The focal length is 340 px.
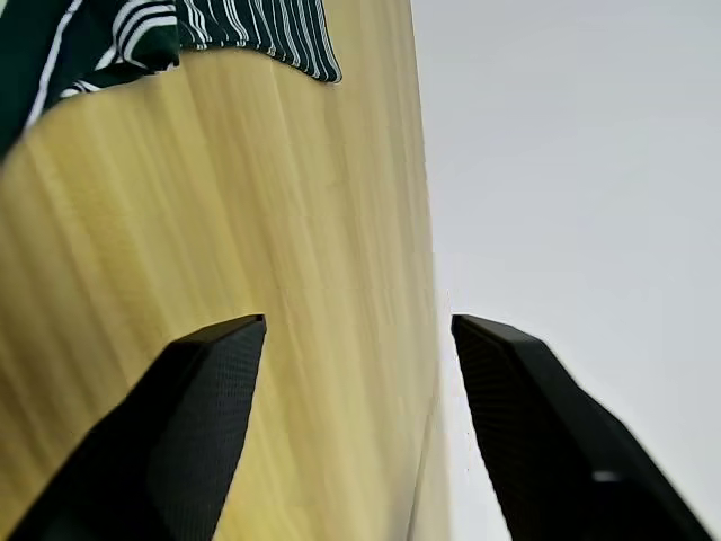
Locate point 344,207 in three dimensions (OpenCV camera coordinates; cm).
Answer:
(-1.5, -7.8, 31.7)

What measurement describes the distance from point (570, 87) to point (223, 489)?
698 mm

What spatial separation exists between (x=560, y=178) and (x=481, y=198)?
128mm

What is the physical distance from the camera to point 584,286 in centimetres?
61.4

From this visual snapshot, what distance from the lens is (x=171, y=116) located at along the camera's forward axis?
0.484 feet

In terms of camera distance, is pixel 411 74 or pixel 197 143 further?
pixel 411 74

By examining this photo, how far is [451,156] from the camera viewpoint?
0.631 meters

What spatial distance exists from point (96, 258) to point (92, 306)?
16 millimetres

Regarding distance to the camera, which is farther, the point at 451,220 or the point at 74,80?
the point at 451,220

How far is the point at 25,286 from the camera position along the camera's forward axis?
100mm

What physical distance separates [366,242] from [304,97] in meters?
0.153

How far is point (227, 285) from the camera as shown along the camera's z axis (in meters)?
0.174

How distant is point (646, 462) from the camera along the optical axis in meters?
0.051

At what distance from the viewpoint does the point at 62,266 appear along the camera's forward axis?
4.29 inches

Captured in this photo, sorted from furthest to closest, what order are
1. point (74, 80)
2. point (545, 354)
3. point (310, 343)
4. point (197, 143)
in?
point (310, 343)
point (197, 143)
point (74, 80)
point (545, 354)

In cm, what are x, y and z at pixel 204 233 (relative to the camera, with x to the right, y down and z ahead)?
(-7.4, -2.7, 16.1)

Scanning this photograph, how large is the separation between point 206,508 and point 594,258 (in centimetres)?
69.5

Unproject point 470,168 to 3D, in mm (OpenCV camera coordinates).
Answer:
(200, -225, 624)

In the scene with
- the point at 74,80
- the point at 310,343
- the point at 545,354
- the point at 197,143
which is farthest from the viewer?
the point at 310,343

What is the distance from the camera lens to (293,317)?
23.1 cm

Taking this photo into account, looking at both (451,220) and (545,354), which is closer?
(545,354)

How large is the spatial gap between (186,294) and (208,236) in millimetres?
31

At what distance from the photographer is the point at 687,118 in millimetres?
506
